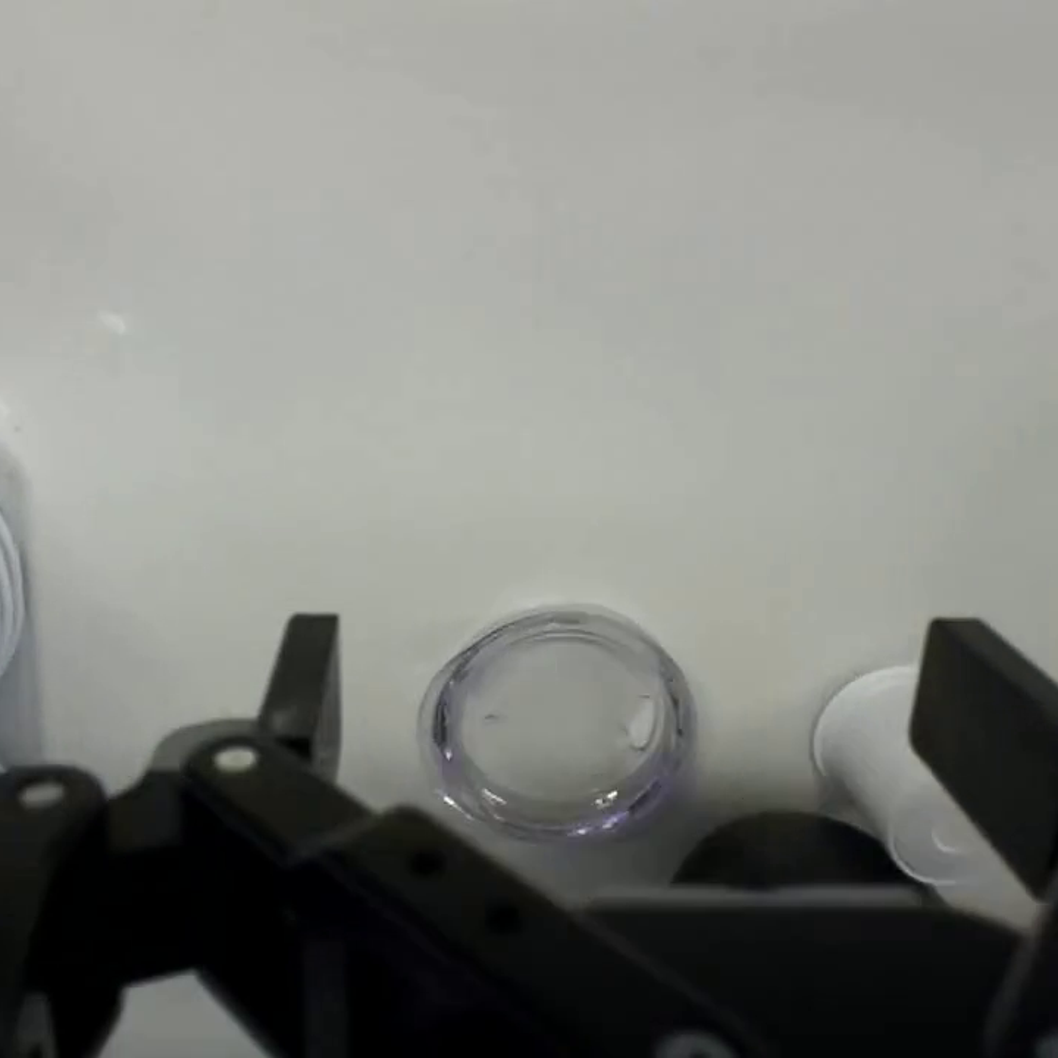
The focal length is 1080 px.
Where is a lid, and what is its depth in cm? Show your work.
Position in the image: (563, 723)
Opposite edges: (420, 731), (693, 718)
Span in pixels = sqrt((693 - 420)^2 + (731 - 718)^2) = 273 px
Physical span: about 8.3 cm
Depth = focal length * physical span / span in pixels = 1080 * 8.3 / 273 = 32.8 cm
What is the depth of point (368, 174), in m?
0.281
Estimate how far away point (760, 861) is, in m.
0.314
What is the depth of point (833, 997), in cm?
8.5
